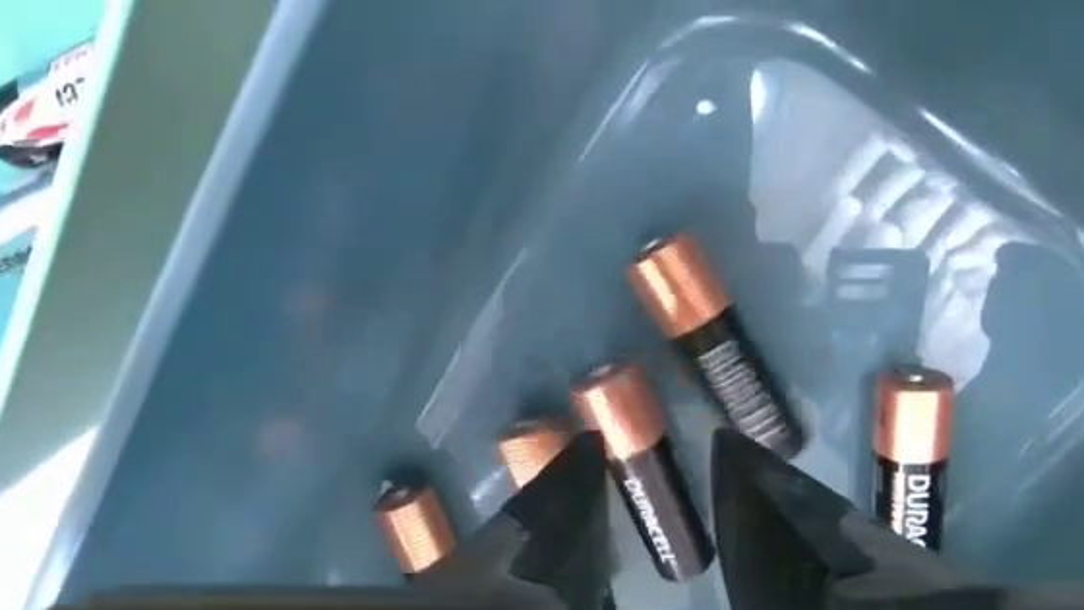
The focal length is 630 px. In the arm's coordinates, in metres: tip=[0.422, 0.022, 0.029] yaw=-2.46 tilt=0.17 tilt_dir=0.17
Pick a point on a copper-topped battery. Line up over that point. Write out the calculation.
Copper-topped battery: pixel (637, 485)
Where the gripper would land: (657, 432)
Offset right in the image ≈ -0.003 m
Offset up in the image ≈ -0.010 m
Image right, in the arm's axes = (cos(yaw), sin(yaw)) = (cos(-2.46), sin(-2.46)) = (-0.777, -0.630)
Image up, in the arm's axes = (-sin(yaw), cos(yaw)) = (0.630, -0.777)
Move = offset right * image right + offset up * image up = -0.003 * (-0.777, -0.630) + (-0.010) * (0.630, -0.777) = (-0.004, 0.010) m
New position = tip + move = (0.422, 0.022) + (-0.004, 0.010) = (0.418, 0.032) m
Length of the move = sqrt((-0.004)^2 + 0.010^2) = 0.011 m
Lined up before the move (within 0.02 m)? 0.011 < 0.02, so yes
